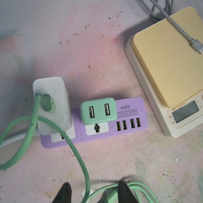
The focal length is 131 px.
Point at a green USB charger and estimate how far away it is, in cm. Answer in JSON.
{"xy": [97, 113], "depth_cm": 14.7}
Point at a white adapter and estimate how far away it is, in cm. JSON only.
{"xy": [61, 91], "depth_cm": 13.2}
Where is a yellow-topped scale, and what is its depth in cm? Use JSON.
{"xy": [179, 60], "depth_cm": 20.6}
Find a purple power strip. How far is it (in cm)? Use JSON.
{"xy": [130, 113], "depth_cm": 19.6}
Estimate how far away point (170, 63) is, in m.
0.205
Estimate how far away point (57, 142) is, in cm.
18.3
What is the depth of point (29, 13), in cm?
22.4
